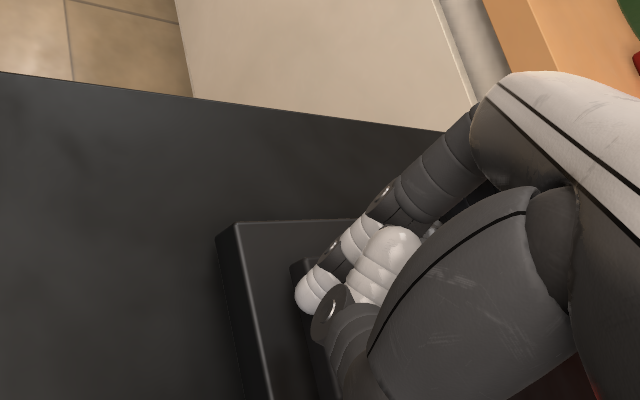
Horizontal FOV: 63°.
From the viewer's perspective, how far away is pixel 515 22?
0.610 m

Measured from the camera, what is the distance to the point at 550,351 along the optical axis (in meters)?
0.082

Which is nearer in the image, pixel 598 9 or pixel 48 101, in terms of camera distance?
pixel 48 101

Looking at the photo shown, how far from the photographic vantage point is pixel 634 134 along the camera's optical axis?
78 mm

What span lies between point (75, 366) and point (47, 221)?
48 mm

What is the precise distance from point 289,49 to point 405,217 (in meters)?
0.883

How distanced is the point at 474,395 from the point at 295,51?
93.4 cm

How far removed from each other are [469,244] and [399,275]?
0.018 meters

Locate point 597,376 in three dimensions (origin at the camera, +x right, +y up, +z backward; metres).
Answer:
(0.036, -0.023, -0.069)

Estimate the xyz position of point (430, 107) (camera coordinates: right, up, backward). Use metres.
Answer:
(0.154, 0.129, -0.726)

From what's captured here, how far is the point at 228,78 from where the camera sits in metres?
1.158

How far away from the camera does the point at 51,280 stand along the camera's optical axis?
0.544 ft

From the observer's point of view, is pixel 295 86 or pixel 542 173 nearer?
pixel 542 173

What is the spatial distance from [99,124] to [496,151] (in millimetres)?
150

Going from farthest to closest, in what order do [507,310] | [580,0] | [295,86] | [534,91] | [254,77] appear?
1. [254,77]
2. [295,86]
3. [580,0]
4. [534,91]
5. [507,310]

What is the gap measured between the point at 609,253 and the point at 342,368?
0.067 meters

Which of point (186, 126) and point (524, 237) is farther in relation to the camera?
point (186, 126)

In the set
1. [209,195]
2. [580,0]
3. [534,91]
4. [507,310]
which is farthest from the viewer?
[580,0]

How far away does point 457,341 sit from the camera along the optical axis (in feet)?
0.279

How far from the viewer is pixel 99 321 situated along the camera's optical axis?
0.170 m

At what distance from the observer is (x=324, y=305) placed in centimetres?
14.1

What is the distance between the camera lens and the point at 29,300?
0.160 m

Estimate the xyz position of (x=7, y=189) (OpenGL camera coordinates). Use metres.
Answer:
(-0.101, 0.003, -0.168)
